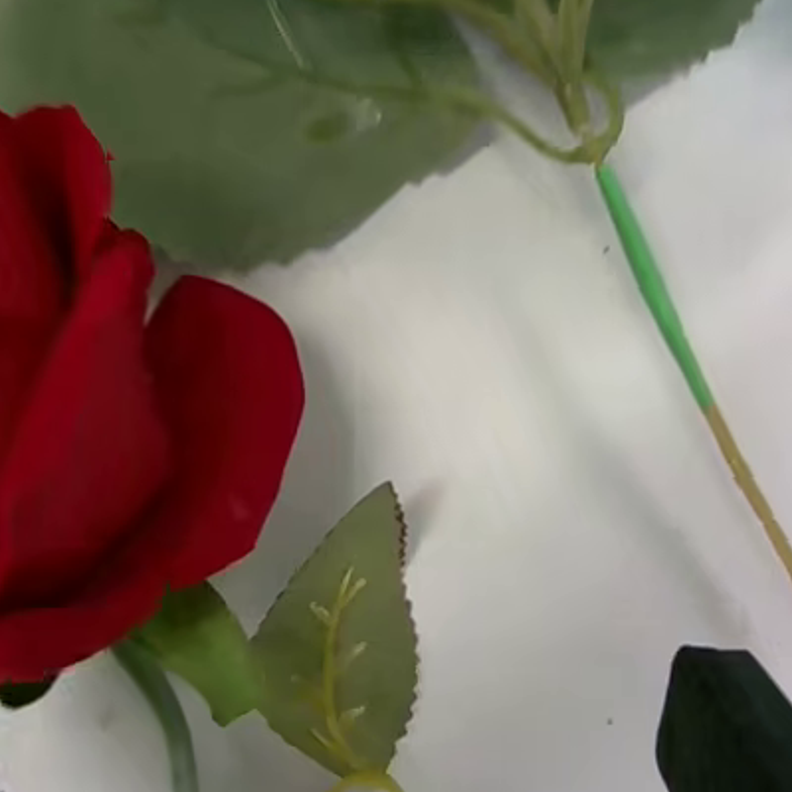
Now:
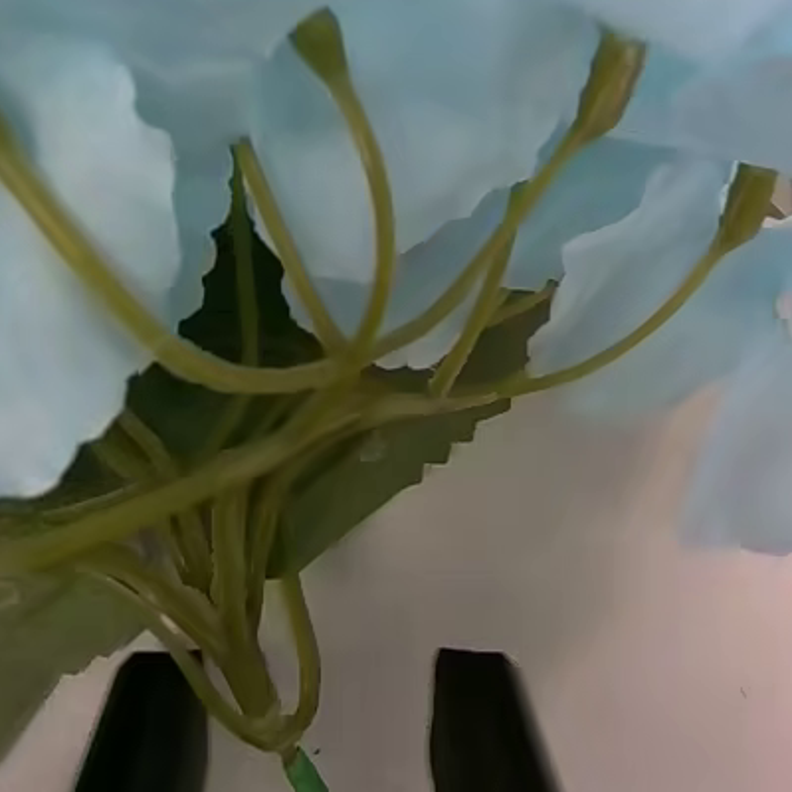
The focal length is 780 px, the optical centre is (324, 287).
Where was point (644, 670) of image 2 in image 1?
out of view
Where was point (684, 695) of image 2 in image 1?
out of view
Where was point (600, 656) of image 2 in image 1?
out of view
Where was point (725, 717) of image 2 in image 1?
out of view
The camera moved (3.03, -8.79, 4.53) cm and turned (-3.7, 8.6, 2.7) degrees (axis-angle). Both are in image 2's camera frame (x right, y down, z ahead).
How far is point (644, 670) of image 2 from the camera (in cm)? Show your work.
Match in image 1: out of view, so can't triangulate
Estimated depth ≈ 12.8 cm
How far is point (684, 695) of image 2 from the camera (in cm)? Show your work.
Match in image 1: out of view, so can't triangulate
Estimated depth ≈ 12.9 cm
